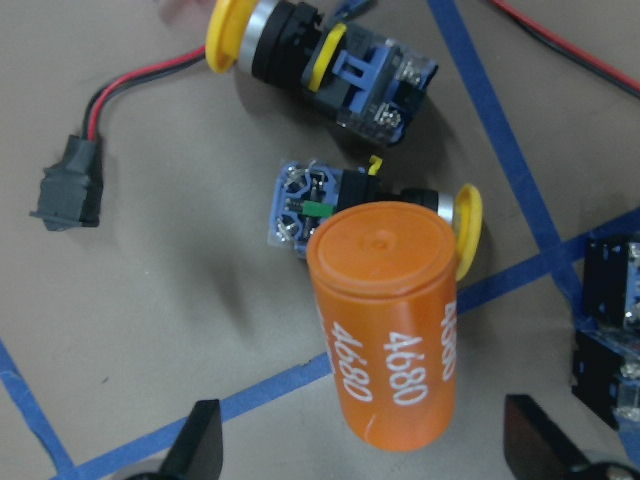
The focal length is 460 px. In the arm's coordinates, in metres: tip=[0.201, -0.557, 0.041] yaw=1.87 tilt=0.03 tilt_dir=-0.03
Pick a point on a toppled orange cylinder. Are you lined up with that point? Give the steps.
Toppled orange cylinder: pixel (385, 329)
Where the gripper would land: (358, 407)
Gap right in the image ≈ 0.006 m
Gap up in the image ≈ 0.036 m
Image right, in the arm's axes = (cos(yaw), sin(yaw)) = (cos(1.87), sin(1.87)) = (-0.295, 0.956)
Image up, in the arm's axes = (-sin(yaw), cos(yaw)) = (-0.956, -0.295)
Move = gap right · image right + gap up · image up = 0.006 · (-0.295, 0.956) + 0.036 · (-0.956, -0.295) = (-0.036, -0.005) m
New position = tip + move = (0.201, -0.557) + (-0.036, -0.005) = (0.165, -0.562) m
Distance to move = √((-0.036)² + (-0.005)²) = 0.036 m
Lined up (within 0.02 m)? 0.036 ≥ 0.02, so no
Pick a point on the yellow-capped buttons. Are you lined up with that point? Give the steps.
Yellow-capped buttons: pixel (310, 60)
Where the gripper would land: (358, 407)
Gap right in the image ≈ -0.016 m
Gap up in the image ≈ 0.118 m
Image right, in the arm's axes = (cos(yaw), sin(yaw)) = (cos(1.87), sin(1.87)) = (-0.295, 0.956)
Image up, in the arm's axes = (-sin(yaw), cos(yaw)) = (-0.956, -0.295)
Move = gap right · image right + gap up · image up = -0.016 · (-0.295, 0.956) + 0.118 · (-0.956, -0.295) = (-0.108, -0.050) m
New position = tip + move = (0.201, -0.557) + (-0.108, -0.050) = (0.093, -0.607) m
Distance to move = √((-0.108)² + (-0.050)²) = 0.119 m
Lined up (within 0.02 m)? 0.119 ≥ 0.02, so no
